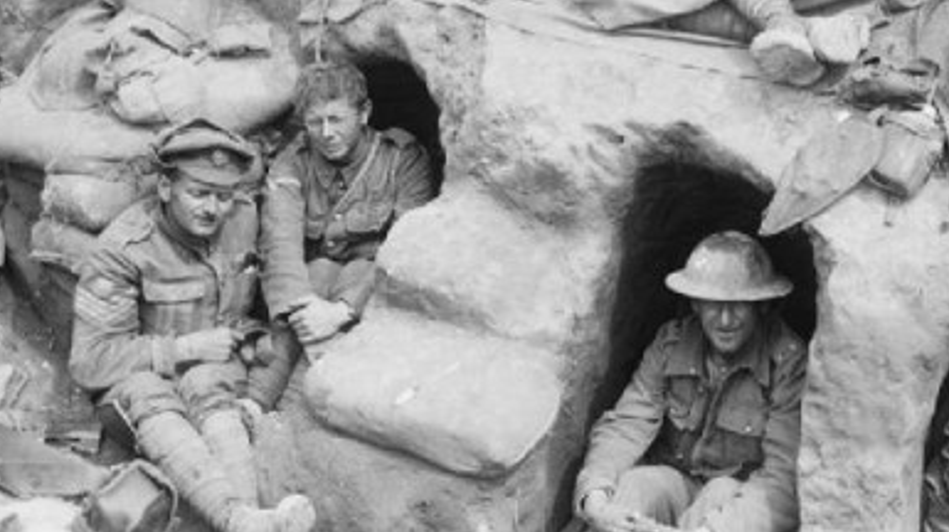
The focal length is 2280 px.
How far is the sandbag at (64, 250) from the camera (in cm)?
1042.2
